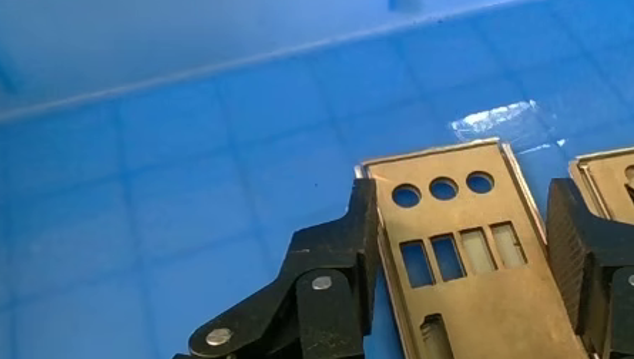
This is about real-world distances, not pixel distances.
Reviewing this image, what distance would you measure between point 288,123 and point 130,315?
0.075m

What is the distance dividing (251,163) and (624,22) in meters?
0.150

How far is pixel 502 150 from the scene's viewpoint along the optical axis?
0.617 ft

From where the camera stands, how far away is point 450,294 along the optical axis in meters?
0.164

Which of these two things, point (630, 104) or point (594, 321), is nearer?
point (594, 321)

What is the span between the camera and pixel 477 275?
6.51 inches

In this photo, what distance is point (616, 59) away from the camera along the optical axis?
0.211 metres

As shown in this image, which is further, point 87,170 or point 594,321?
point 87,170

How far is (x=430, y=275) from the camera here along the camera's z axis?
170 millimetres

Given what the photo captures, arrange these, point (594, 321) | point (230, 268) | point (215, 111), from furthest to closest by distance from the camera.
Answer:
point (215, 111) > point (230, 268) > point (594, 321)

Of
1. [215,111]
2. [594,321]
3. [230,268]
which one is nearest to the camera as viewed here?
[594,321]

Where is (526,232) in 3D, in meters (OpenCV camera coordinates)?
(0.060, 0.015, 0.171)

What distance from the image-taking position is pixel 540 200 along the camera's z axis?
17.9 cm

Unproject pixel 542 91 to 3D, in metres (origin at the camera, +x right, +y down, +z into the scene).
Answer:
(0.078, -0.030, 0.205)

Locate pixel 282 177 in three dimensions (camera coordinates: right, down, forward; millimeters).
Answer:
(-9, -1, 193)

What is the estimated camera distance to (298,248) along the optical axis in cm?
13.4

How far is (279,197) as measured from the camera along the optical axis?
0.618 feet

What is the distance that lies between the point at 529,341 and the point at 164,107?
0.446 ft

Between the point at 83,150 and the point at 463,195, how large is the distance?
4.64 inches

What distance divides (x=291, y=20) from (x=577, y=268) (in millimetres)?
129

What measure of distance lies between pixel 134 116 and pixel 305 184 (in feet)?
0.206

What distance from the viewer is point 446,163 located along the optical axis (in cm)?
18.7

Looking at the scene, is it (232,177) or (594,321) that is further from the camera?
(232,177)
